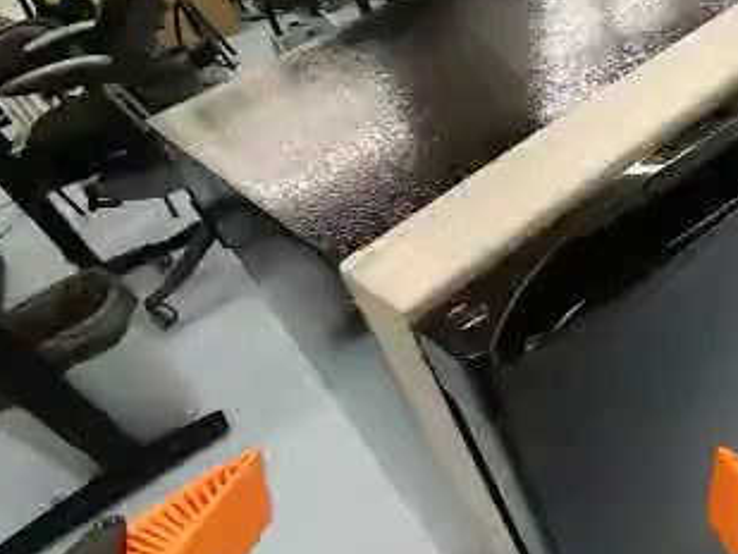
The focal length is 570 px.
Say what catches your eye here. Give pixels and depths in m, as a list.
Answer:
- pale strip [638,108]: 0.245 m

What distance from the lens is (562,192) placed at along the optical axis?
21.5 centimetres

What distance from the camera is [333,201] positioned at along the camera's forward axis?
10.96 inches

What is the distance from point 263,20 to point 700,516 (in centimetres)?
507.3

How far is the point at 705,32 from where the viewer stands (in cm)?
28.0

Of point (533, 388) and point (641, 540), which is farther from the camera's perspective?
point (641, 540)

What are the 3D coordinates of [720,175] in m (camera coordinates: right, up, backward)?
(0.142, 0.042, -0.212)

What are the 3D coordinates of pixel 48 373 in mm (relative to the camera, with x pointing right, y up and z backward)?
(-546, -178, -1118)

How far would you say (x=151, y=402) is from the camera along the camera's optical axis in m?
1.36

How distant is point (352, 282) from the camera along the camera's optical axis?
22.9 centimetres

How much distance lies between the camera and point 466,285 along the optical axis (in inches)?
7.81

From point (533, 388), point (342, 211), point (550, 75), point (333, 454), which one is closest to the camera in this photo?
point (533, 388)

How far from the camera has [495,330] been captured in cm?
17.6

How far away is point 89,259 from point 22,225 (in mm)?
1163

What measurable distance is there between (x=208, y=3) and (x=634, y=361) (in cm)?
497.8

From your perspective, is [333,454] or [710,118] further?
[333,454]

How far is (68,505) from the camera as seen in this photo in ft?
4.30
